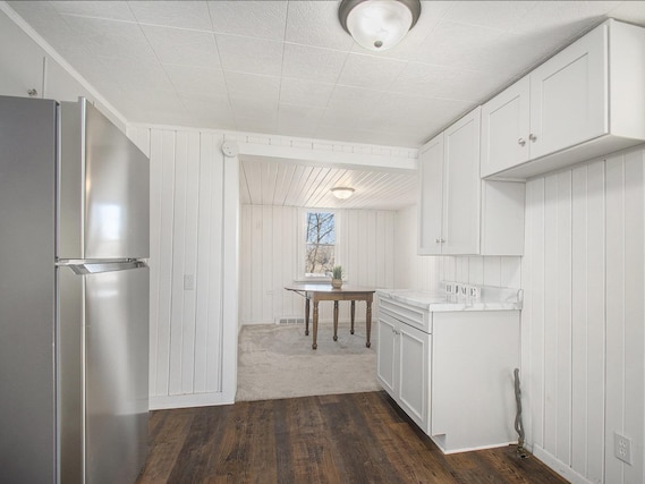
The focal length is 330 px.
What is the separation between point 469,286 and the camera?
263 cm

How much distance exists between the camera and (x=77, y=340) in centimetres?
120

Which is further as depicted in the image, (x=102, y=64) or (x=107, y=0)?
(x=102, y=64)

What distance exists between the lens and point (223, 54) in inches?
69.4

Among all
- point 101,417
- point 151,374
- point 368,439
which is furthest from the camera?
point 151,374

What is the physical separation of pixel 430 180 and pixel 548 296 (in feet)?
4.24

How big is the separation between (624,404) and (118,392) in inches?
92.9

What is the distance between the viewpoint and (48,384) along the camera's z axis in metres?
1.12

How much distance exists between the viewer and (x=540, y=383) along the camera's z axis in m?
2.01

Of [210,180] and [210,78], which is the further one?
[210,180]

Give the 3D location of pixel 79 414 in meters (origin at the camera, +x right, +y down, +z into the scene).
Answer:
(-0.86, 0.61, 1.21)

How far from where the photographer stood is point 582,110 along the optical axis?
1.45 meters

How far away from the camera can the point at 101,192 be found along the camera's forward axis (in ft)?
4.31

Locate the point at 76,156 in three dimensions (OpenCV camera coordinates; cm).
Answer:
(-85, -29, 118)

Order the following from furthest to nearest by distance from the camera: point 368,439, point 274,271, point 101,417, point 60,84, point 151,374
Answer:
point 274,271, point 151,374, point 368,439, point 60,84, point 101,417

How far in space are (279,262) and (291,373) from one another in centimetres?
305

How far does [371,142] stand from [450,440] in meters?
2.41

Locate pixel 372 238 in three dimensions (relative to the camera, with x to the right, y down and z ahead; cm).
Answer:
(103, -7, 672)

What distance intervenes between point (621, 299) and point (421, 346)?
111cm

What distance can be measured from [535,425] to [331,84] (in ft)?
8.19

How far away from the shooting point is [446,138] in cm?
257

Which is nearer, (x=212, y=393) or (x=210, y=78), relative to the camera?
(x=210, y=78)

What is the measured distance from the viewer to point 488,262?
2.53 meters
